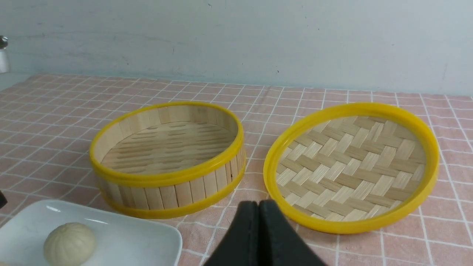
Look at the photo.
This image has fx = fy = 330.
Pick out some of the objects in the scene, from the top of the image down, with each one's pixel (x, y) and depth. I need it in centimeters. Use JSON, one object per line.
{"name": "bamboo steamer basket", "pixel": [170, 160], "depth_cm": 50.8}
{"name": "bamboo steamer basket", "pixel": [355, 168], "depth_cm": 46.1}
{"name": "white tray", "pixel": [122, 240], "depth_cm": 40.3}
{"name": "beige round bun", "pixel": [73, 244], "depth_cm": 36.4}

